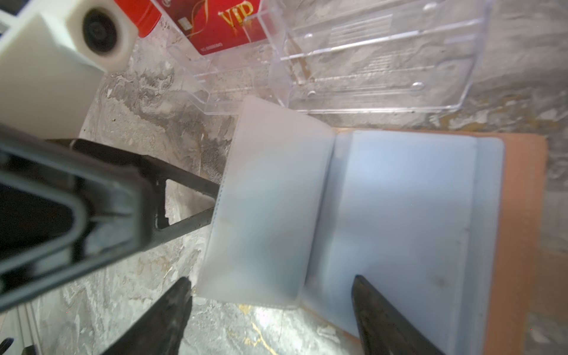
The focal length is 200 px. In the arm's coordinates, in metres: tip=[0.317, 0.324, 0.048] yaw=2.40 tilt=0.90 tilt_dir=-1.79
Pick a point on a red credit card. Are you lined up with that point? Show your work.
Red credit card: at (221, 24)
Spot straight below the gripper: (296, 280)
Offset right in the picture ≈ -0.039 m
Offset up in the picture ≈ 0.167 m
Picture right, in the arm's axes = (cos(yaw), sin(yaw)) = (cos(2.40), sin(2.40)) = (-0.737, 0.675)
Picture up, in the arm's axes = (-sin(yaw), cos(yaw)) = (-0.675, -0.737)
Move = offset right × picture right + offset up × picture up = -0.039 × (-0.737, 0.675) + 0.167 × (-0.675, -0.737) = (-0.084, -0.149) m
New position = tip + move = (0.317, 0.324) + (-0.084, -0.149) = (0.233, 0.175) m
Length of the move = √((-0.084)² + (-0.149)²) = 0.171 m
Lined up (within 0.02 m)? 0.171 ≥ 0.02, so no
